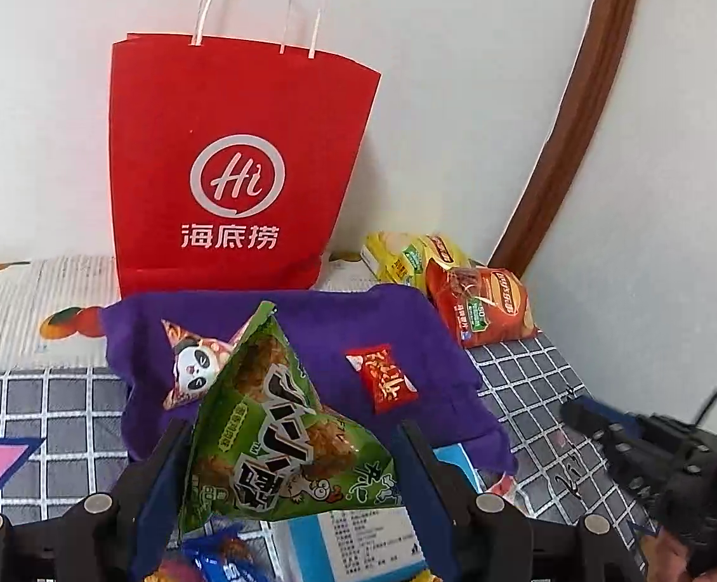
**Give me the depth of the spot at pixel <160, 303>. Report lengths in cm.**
34 centimeters.

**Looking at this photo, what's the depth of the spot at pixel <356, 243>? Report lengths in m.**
0.60 meters.

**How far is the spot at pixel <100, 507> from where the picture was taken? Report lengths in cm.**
6 centimeters.

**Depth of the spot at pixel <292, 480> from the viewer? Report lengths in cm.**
10 centimeters.

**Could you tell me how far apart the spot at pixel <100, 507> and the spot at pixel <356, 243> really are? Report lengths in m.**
0.56 meters.

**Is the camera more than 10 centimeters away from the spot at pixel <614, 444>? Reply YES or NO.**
YES.

